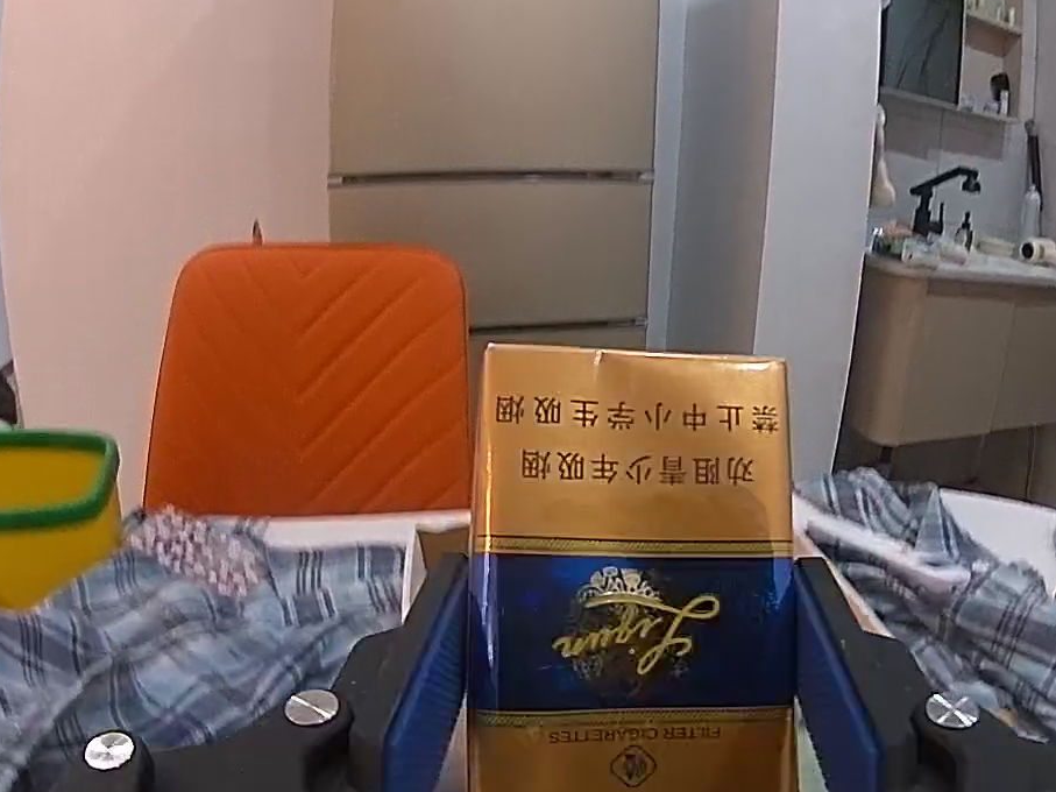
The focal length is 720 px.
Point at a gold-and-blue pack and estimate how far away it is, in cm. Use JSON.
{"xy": [629, 678], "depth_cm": 10.4}
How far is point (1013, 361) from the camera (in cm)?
160.0
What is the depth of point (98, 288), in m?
1.318
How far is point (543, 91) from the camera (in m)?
1.034
